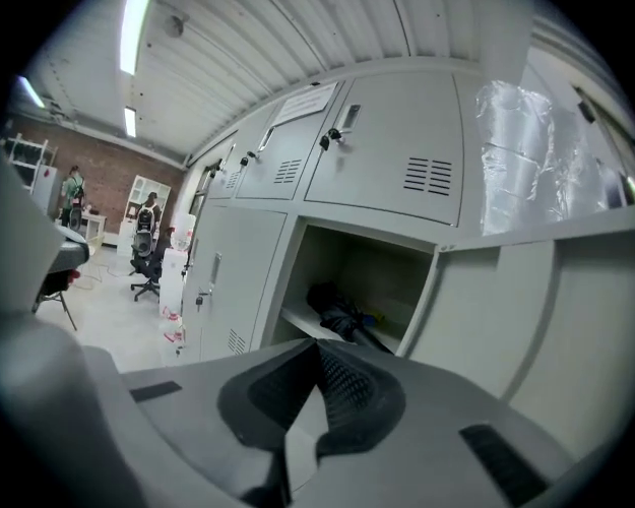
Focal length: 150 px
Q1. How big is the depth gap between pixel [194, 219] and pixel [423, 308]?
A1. 1.382 m

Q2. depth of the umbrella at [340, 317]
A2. 0.295 m

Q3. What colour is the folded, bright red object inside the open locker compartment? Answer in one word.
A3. Black, not red.

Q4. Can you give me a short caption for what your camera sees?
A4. Gripper facing an open locker compartment

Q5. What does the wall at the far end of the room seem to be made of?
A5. It seems to be made of reddish-brown brick.

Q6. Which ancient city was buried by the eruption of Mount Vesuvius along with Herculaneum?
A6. Pompeii was buried along with Herculaneum in 79 AD.

